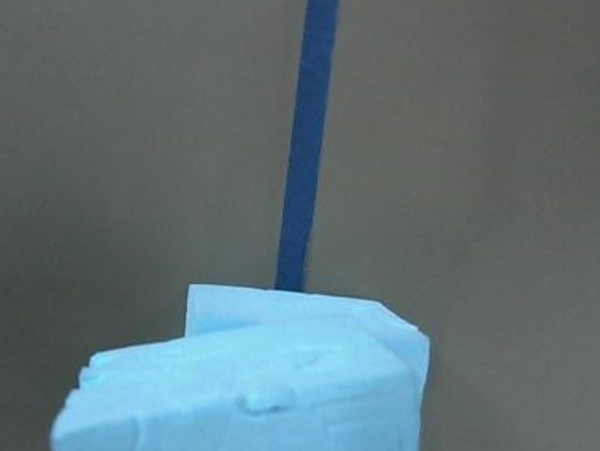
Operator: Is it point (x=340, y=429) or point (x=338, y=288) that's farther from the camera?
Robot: Farther: point (x=338, y=288)
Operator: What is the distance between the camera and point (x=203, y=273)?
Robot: The depth is 230 millimeters.
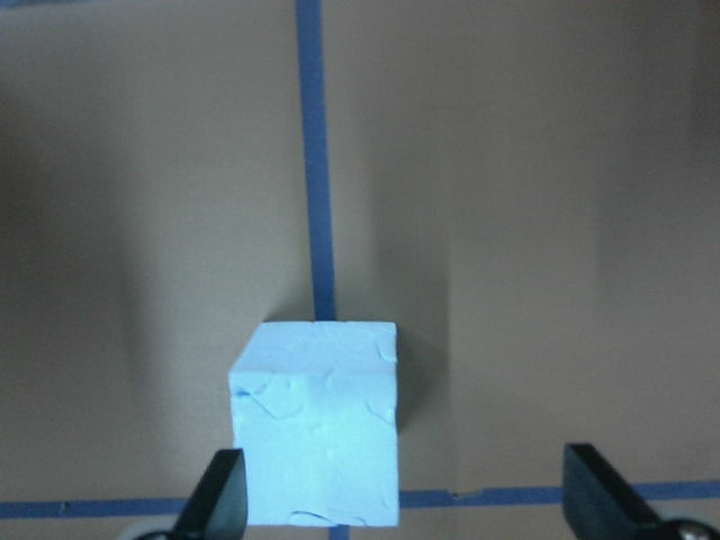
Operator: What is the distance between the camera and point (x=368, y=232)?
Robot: The depth is 227 millimeters.
